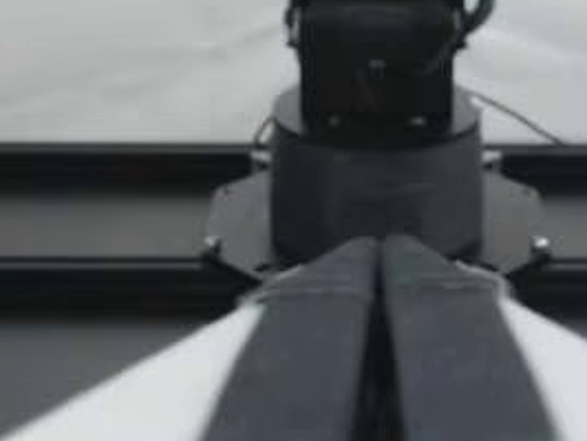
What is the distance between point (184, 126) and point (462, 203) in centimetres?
31.1

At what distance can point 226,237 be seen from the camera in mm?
811

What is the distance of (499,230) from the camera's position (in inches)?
31.93

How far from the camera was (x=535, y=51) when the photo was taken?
1000 millimetres

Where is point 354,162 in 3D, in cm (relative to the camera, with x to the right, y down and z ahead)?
(3.1, -3.0, 72.8)

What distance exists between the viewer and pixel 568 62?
3.270 ft

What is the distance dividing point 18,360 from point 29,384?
25 mm

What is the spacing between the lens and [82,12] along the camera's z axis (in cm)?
97.9

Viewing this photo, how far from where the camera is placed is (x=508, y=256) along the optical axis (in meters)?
0.781

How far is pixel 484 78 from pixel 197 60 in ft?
0.674

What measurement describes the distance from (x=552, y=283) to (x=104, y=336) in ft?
0.817

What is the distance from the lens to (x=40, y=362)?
0.743m

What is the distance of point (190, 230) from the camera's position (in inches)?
34.33

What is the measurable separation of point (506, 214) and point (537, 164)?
0.371 feet

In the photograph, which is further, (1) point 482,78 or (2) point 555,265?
(1) point 482,78

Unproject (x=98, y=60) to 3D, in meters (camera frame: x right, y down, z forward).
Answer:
(-0.136, -0.112, 0.998)

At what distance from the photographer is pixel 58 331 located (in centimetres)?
77.1

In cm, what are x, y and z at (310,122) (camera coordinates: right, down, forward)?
(0.9, -5.2, 74.3)

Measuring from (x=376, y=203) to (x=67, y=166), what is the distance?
0.282 meters
